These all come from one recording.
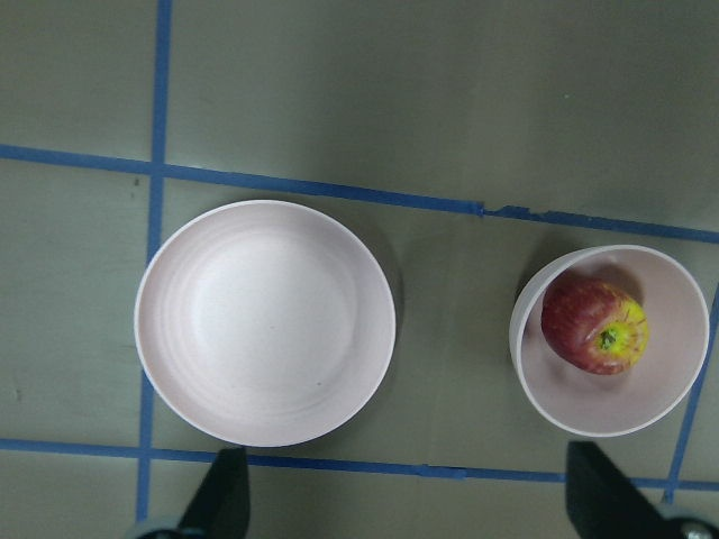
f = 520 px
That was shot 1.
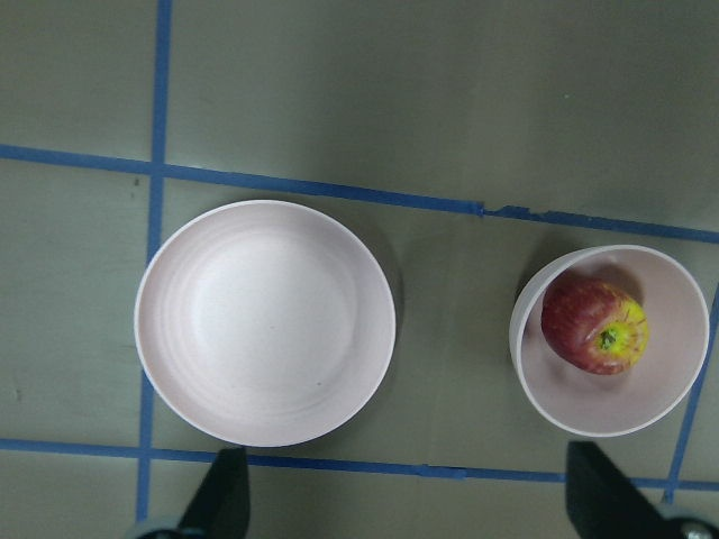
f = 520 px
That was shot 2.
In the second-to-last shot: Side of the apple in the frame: right.
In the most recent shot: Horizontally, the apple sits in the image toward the right.
